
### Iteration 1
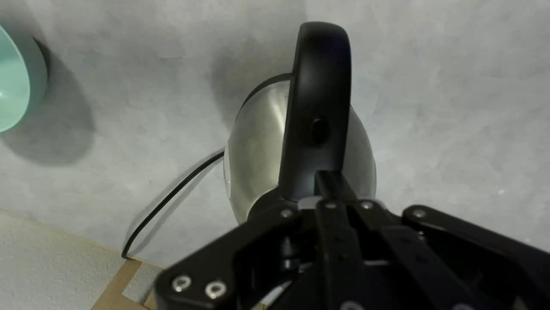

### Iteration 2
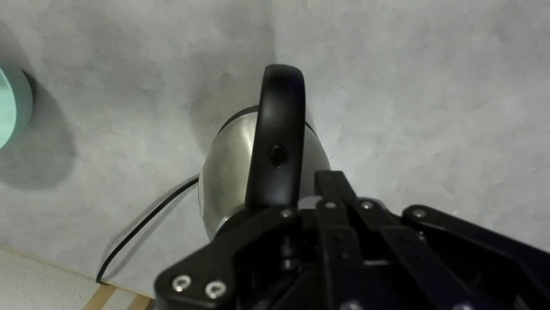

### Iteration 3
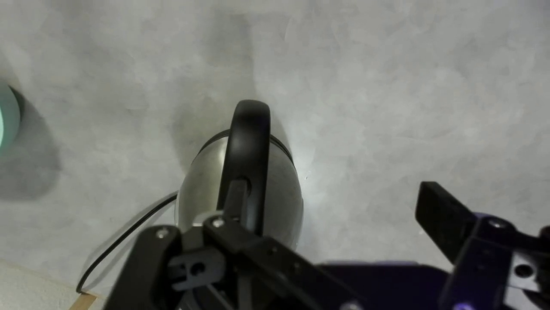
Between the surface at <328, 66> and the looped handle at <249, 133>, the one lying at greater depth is the surface at <328, 66>.
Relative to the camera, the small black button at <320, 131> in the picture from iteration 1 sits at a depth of 20.2 cm.
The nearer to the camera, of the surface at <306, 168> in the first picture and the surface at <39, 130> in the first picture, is the surface at <306, 168> in the first picture.
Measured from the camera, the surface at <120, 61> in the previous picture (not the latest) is 42.9 cm away.
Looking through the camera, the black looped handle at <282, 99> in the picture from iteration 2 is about 24.1 cm away.
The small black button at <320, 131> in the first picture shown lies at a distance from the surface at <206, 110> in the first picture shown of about 26.7 cm.
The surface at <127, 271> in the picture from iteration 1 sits 55.6 cm from the camera.
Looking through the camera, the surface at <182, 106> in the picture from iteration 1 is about 43.3 cm away.
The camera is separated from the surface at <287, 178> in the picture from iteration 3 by 34.7 cm.
